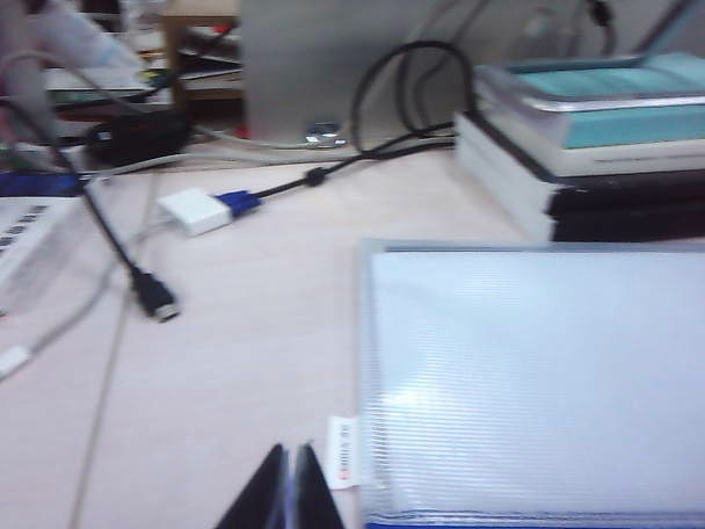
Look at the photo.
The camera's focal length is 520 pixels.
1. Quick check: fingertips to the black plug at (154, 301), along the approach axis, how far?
about 0.225 m
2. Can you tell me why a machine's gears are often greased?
Grease reduces friction and wear between the gear teeth, so they run more smoothly and last longer.
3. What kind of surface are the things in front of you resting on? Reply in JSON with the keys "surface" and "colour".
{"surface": "desk or tabletop", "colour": "pale pinkish-beige"}
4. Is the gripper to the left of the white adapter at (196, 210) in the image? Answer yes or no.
no
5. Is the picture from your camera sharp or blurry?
It is rather blurry, with soft edges and little fine detail.
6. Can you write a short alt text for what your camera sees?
A cluttered desk with black and white cables, a white adapter, a stack of books or boxes, and a translucent pouch-like item with a blue edge.
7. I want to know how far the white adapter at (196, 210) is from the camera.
about 0.453 m
